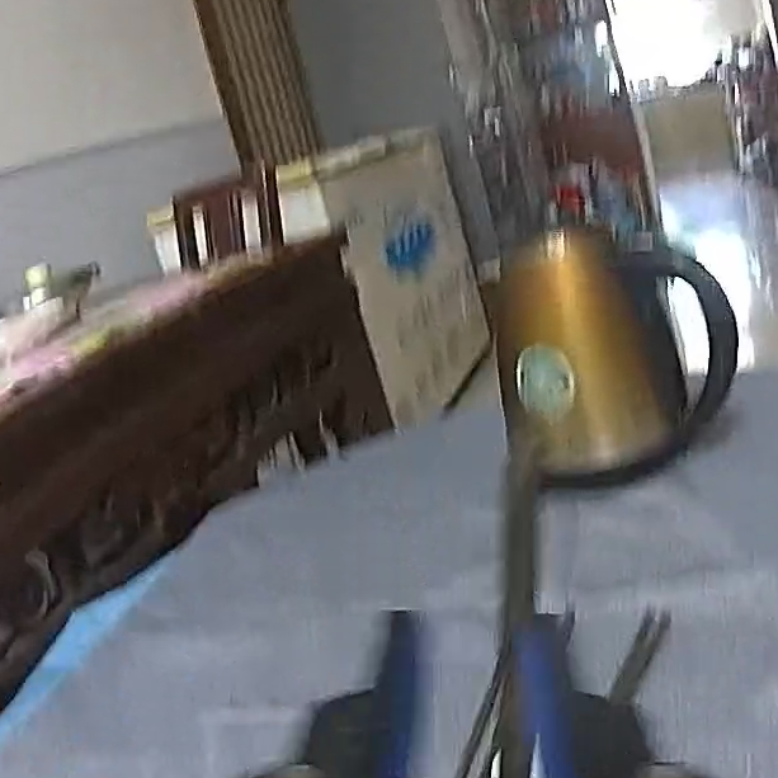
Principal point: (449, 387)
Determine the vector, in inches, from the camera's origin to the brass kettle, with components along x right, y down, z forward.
3.8, -2.3, 23.7
